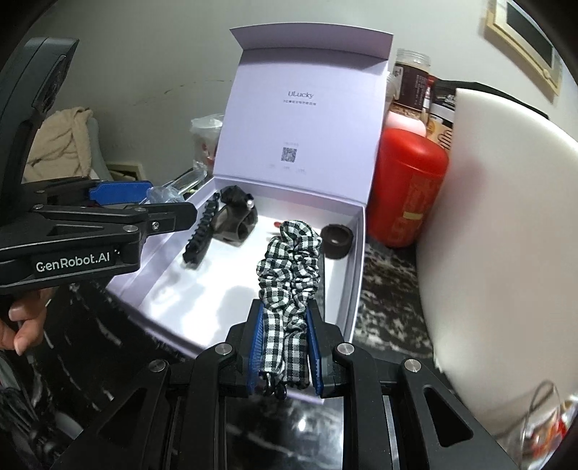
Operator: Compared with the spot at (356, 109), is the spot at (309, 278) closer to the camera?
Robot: Yes.
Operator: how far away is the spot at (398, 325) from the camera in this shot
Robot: ~8.4 inches.
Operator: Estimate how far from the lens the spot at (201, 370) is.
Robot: ~2.4 inches.
